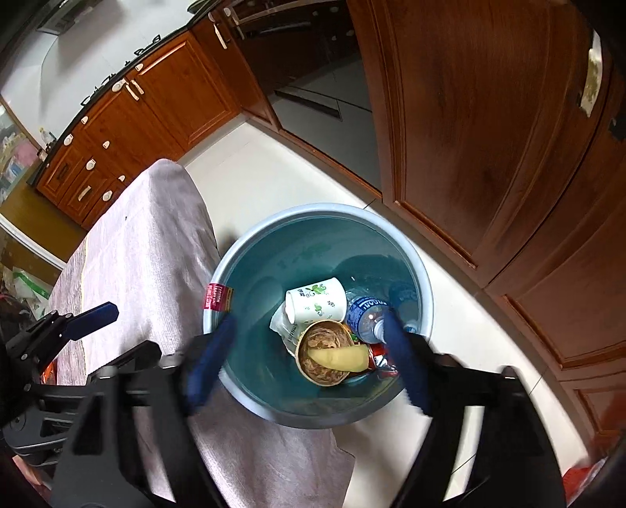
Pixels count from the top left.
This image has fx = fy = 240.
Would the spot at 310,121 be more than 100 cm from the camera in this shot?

nope

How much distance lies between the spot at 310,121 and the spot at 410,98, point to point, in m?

0.447 m

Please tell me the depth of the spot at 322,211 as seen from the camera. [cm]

27.1 cm

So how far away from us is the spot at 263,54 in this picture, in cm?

54.2 cm

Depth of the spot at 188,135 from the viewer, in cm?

117.3 cm

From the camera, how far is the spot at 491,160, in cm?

25.5 cm

